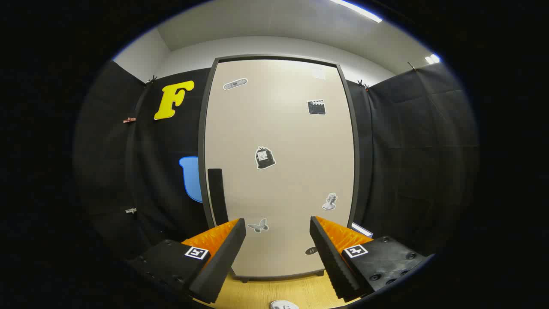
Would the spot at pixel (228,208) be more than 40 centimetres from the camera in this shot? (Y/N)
N
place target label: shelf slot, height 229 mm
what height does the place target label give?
229 mm
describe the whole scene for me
A fisheye view looks at a tall beige panel with a dark frame and several stickers on it, standing on a light wood floor. Black curtains hang on both sides, with a yellow letter and a blue shape on the left one. Two gripper fingers with orange parts and square markers reach in from the bottom.
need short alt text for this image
Fisheye view of a gripper facing a tall beige, sticker-covered cabinet between black curtains.
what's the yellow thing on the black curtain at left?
It's a big yellow letter F.
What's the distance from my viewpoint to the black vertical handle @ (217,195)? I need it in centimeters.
around 27.3 centimetres
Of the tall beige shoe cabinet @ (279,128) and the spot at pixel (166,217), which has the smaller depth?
the tall beige shoe cabinet @ (279,128)
